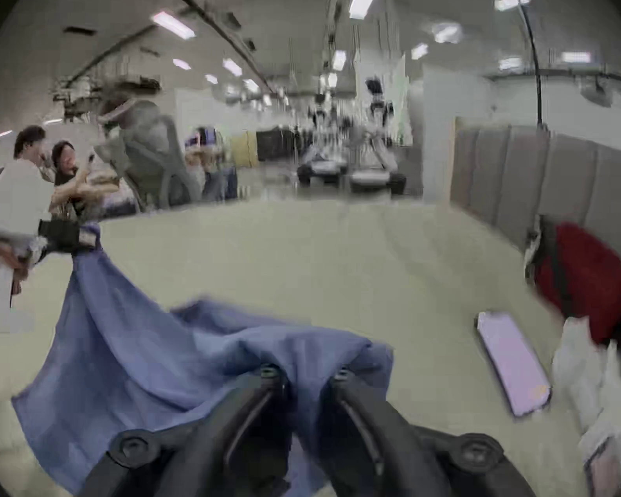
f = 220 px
### what is distance of the point at <248, 153> to the camera
approx. 648 centimeters

### Say the depth of the point at <458, 191>.
approx. 77 centimeters

### The point at <199, 124> vs the point at <299, 210>, which is nearer the lens?
the point at <299, 210>

### which of the point at <290, 111> and the point at <438, 156> does the camera see from farther away
the point at <290, 111>

### How far away from the viewer does the point at <310, 83> sit?
approx. 573 centimeters

### How far are the point at <299, 210> and the point at <458, 191> from each other?
approx. 65 centimeters

